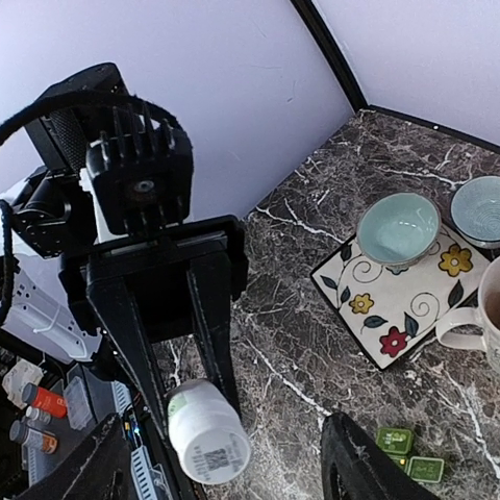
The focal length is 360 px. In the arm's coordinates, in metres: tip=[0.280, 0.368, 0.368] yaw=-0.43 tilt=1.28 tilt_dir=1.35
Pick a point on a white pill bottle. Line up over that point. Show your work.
White pill bottle: at (209, 442)
Spot straight below the gripper: (404, 482)
Error right in the image ≈ -0.015 m
Error up in the image ≈ 0.002 m
Image right, in the arm's axes = (cos(yaw), sin(yaw)) = (cos(-0.43), sin(-0.43)) = (0.909, -0.417)
Image up, in the arm's axes = (-sin(yaw), cos(yaw)) = (0.417, 0.909)
Move = error right × image right + error up × image up = -0.015 × (0.909, -0.417) + 0.002 × (0.417, 0.909) = (-0.013, 0.008) m
Target = tip + move = (0.280, 0.368) + (-0.013, 0.008) = (0.267, 0.376) m
Distance to move = √((-0.013)² + 0.008²) = 0.015 m
Lined up before the move (within 0.02 m)? 0.015 < 0.02, so yes
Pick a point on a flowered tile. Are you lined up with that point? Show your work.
Flowered tile: at (388, 307)
Spot straight below the gripper: (404, 482)
Error right in the image ≈ 0.031 m, ignoring height (the point only appears left of the landing spot because of the viewpoint)
Error up in the image ≈ 0.229 m
Image right, in the arm's axes = (cos(yaw), sin(yaw)) = (cos(-0.43), sin(-0.43)) = (0.909, -0.417)
Image up, in the arm's axes = (-sin(yaw), cos(yaw)) = (0.417, 0.909)
Move = error right × image right + error up × image up = 0.031 × (0.909, -0.417) + 0.229 × (0.417, 0.909) = (0.124, 0.195) m
Target = tip + move = (0.280, 0.368) + (0.124, 0.195) = (0.404, 0.563) m
Distance to move = √(0.124² + 0.195²) = 0.231 m
Lined up (within 0.02 m)? 0.231 ≥ 0.02, so no
